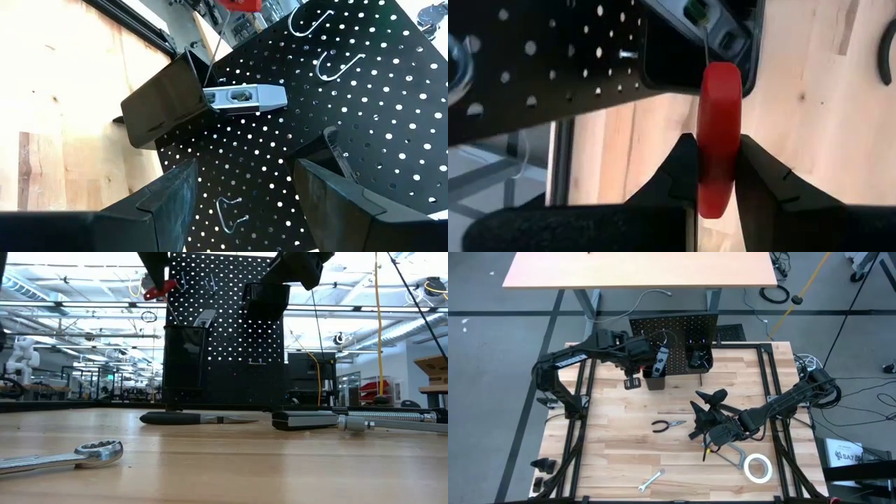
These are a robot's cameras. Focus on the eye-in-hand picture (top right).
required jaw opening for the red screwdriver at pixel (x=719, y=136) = 1.3 cm.
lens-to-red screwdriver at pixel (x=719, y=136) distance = 8.6 cm.
